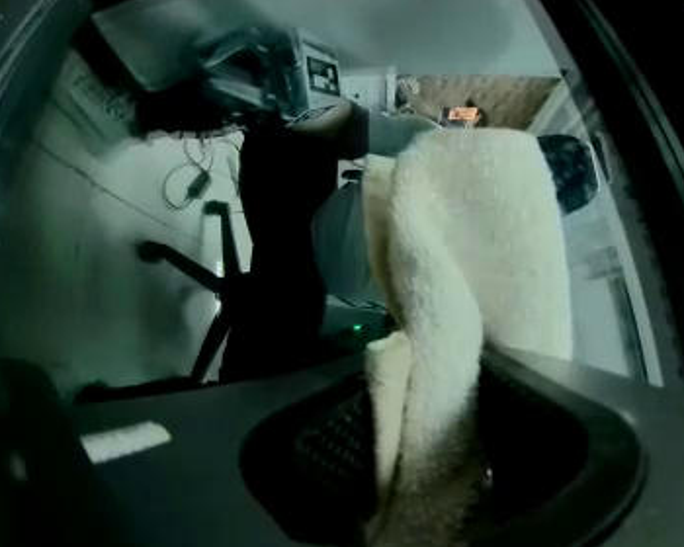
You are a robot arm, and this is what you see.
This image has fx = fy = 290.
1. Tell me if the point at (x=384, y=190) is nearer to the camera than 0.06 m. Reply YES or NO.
NO
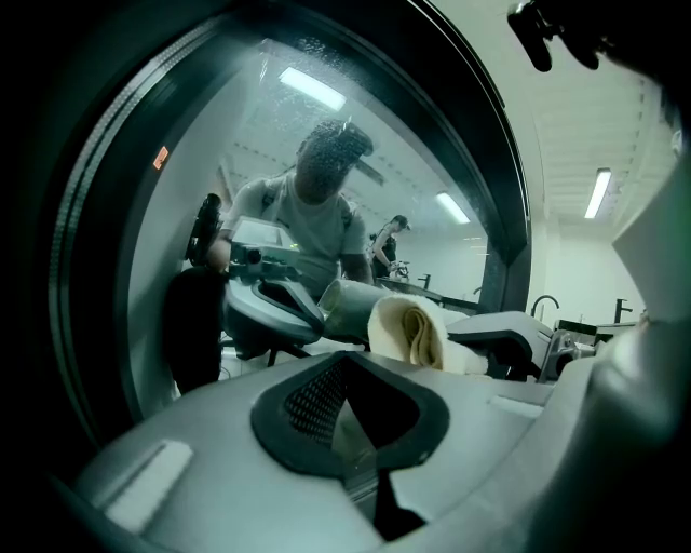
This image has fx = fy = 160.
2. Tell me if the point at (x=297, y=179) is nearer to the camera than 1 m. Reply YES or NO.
YES
